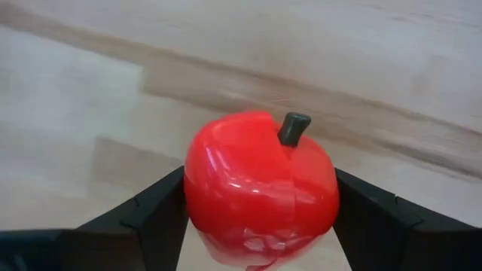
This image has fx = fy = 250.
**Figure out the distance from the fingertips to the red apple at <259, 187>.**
About 36 mm straight-line.

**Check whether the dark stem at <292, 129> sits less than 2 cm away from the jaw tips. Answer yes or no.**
no

